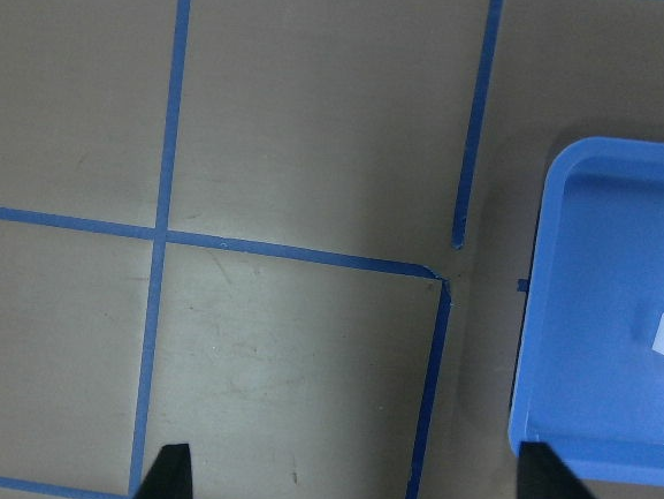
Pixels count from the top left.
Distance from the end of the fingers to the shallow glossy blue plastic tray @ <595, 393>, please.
Approximately 36.7 cm.

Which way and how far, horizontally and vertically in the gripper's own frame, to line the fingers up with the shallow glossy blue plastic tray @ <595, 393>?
22.2 cm right; 8.8 cm down.

